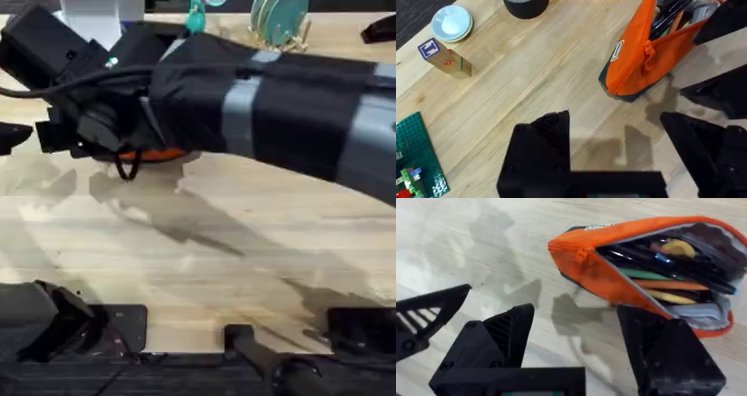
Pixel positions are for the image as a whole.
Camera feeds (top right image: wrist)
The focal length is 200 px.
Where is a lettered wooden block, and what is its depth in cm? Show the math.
Pixel: (443, 56)
Edge pixels: (439, 69), (452, 49)
Size in the image = sqrt((452 - 439)^2 + (69 - 49)^2) = 24 px
Real size: about 3.9 cm
Depth = focal length * real size / size in the image = 200 * 3.9 / 24 = 32.5 cm
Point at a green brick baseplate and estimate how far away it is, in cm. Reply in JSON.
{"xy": [418, 151], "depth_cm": 35.7}
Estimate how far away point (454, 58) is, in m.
0.343
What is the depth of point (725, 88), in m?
0.207
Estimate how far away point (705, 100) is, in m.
0.229
